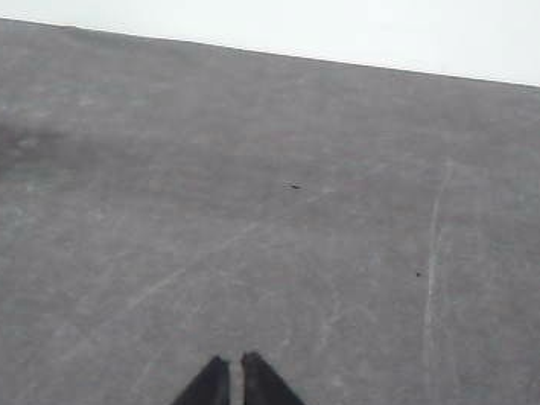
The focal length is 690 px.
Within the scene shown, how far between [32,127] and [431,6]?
40.5 centimetres

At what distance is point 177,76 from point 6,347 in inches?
14.67

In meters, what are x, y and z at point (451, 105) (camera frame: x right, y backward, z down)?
(0.165, -0.642, -0.088)

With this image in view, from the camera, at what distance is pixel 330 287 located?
368mm

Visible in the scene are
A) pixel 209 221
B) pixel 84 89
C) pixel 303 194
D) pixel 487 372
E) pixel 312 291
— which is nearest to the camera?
pixel 487 372

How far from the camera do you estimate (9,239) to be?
36.5 centimetres

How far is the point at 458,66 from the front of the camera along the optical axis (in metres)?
0.713

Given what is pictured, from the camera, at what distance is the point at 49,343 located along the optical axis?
301mm

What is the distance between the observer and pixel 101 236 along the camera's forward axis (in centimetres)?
38.0

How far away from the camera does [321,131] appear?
1.812 ft

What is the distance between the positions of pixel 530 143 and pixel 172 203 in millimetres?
322

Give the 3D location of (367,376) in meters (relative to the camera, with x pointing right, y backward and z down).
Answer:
(0.044, -0.311, 0.078)

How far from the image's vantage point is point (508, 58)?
2.318ft

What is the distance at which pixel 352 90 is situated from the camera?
2.121 ft

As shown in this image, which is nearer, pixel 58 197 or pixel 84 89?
pixel 58 197

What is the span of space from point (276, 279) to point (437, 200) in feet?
0.517

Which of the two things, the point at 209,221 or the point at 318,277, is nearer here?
the point at 318,277

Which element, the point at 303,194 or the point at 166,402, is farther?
the point at 303,194

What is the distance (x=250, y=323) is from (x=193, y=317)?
0.027 meters

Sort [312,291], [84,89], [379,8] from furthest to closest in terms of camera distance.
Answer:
[379,8]
[84,89]
[312,291]

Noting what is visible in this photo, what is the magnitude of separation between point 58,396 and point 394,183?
0.949ft

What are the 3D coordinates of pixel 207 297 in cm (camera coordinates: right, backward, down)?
(-3.2, -34.5, 4.8)

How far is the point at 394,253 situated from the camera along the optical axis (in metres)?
0.405
